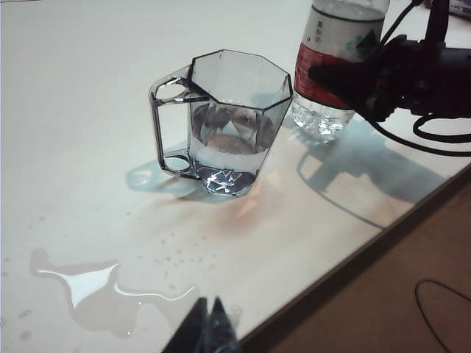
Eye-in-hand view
What is the fingertip distance to the puddle at pixel (99, 293)? about 165mm
